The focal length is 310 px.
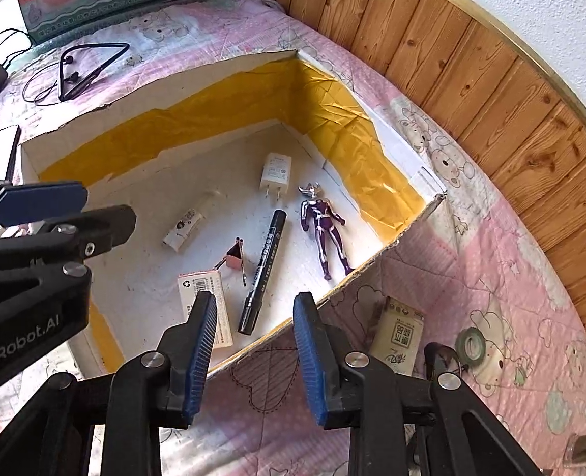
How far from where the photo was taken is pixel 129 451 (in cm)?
4.7

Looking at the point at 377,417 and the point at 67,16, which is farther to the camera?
the point at 67,16

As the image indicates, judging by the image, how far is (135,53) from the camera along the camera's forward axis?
41.5cm

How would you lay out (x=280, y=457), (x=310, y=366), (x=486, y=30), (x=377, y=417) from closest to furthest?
(x=377, y=417)
(x=310, y=366)
(x=280, y=457)
(x=486, y=30)

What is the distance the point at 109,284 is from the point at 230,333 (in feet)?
0.419

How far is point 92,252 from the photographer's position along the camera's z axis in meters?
0.100

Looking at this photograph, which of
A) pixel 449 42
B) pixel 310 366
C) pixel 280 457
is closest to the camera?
pixel 310 366

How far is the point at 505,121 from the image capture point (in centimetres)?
39.9

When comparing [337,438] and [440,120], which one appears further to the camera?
[440,120]

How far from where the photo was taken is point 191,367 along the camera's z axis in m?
0.078

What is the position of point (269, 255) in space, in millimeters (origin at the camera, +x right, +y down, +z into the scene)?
(-23, 17, 305)

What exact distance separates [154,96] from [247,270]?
7.51 inches

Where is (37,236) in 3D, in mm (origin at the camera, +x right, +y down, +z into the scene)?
(-78, 1, 73)

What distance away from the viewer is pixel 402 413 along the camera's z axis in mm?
65

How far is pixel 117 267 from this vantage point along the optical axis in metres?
0.273

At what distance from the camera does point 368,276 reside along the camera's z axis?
33.8cm

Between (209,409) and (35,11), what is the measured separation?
0.768 meters

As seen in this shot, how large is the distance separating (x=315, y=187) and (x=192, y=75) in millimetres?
185

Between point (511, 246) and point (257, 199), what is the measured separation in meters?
0.410

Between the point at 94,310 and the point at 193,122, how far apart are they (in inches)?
8.46

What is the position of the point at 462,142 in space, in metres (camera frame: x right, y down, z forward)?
(0.309, -0.163, 0.484)

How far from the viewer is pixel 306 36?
0.515 meters

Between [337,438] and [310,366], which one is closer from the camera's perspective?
[310,366]
